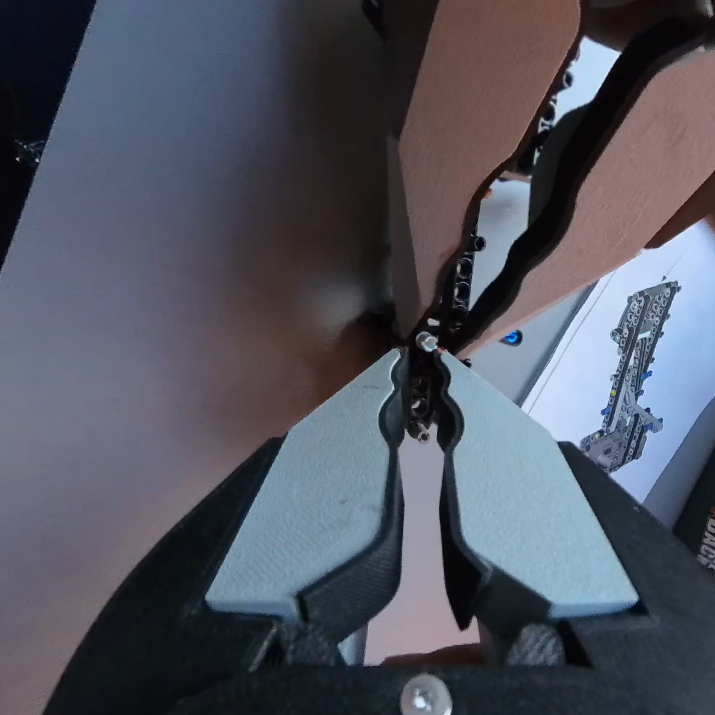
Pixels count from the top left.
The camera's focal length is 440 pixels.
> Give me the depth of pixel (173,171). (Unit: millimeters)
175
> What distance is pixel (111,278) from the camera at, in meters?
0.178
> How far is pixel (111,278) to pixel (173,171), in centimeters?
4.4
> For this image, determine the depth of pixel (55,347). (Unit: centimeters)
17.8
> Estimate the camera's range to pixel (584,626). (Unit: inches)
2.1
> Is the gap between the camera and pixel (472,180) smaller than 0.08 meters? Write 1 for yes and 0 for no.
0
